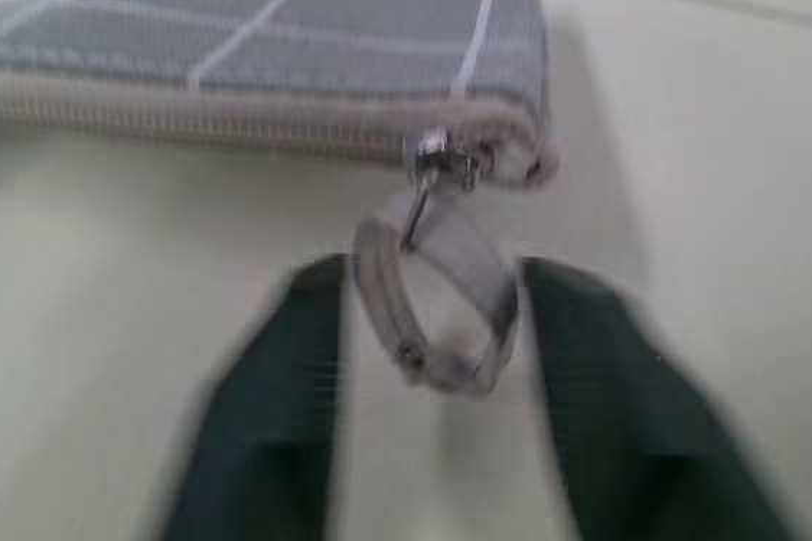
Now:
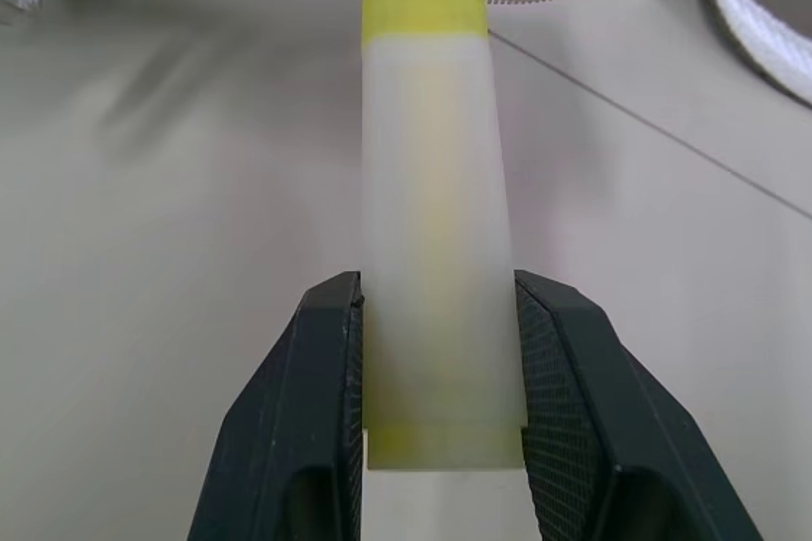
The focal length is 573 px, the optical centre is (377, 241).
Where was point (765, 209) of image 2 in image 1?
out of view
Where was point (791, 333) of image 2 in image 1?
out of view
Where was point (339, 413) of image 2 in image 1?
on the gripper
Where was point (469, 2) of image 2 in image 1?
moved
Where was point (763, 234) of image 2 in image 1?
out of view
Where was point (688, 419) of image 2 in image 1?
on the gripper
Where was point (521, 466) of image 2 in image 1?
on the gripper
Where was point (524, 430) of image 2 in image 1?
on the gripper
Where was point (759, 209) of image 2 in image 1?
out of view
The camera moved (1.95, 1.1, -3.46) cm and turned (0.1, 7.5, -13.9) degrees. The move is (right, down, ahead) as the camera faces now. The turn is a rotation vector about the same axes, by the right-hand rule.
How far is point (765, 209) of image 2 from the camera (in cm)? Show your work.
Match in image 1: out of view, so can't triangulate
Depth ≈ 22.4 cm
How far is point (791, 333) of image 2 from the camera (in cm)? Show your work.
Match in image 1: out of view, so can't triangulate
Depth ≈ 19.3 cm
